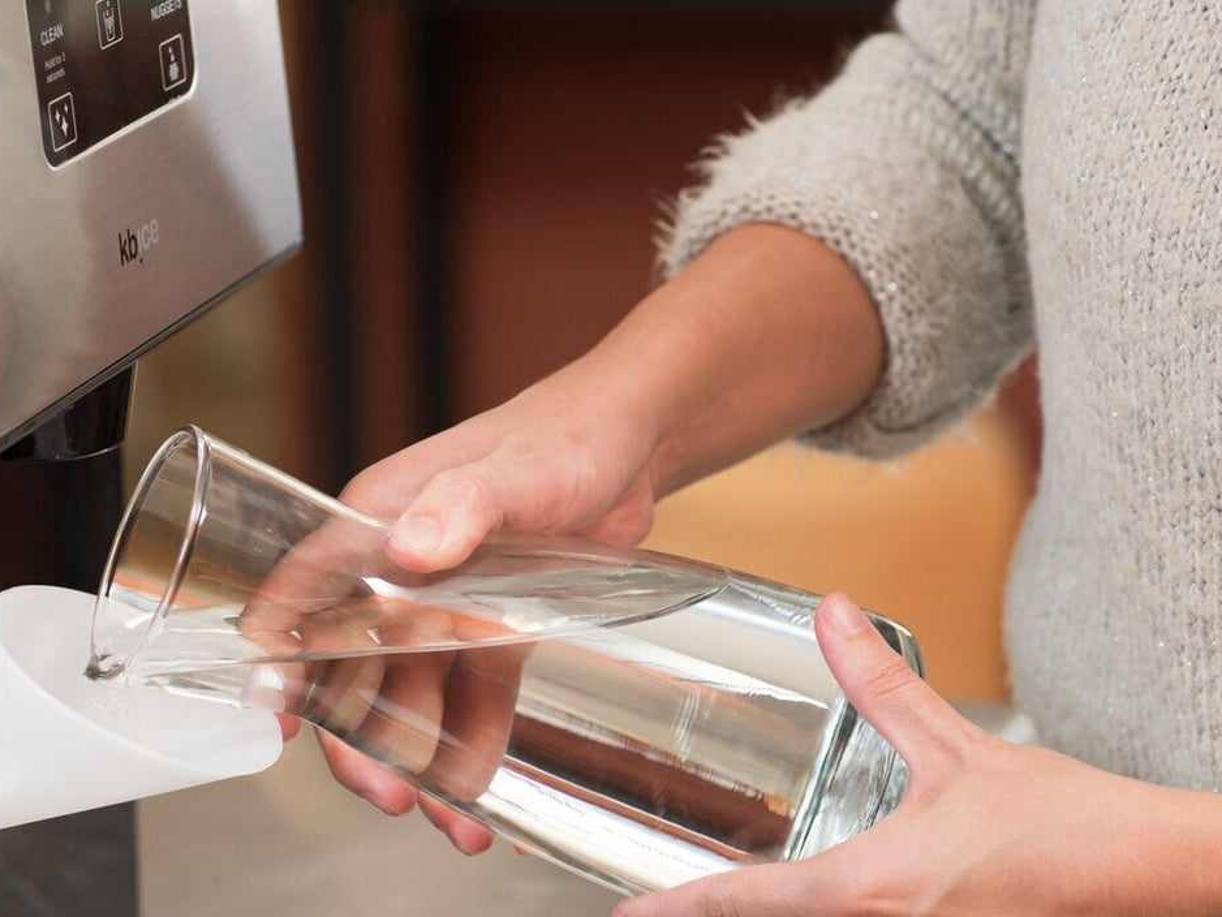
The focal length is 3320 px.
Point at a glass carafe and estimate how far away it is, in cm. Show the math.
Pixel: (503, 672)
Edge pixels: (112, 554), (898, 791)
Apparent size = √((898 − 112)² + (791 − 554)²) = 821 px
Real size ≈ 25.5 cm
Depth = focal length × real size ÷ apparent size = 3320 × 25.5 ÷ 821 = 103.1 cm
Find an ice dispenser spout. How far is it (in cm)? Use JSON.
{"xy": [9, 748], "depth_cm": 95.4}
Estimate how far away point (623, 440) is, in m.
1.20
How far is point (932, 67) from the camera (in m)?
1.33
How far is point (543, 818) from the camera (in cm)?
105.6
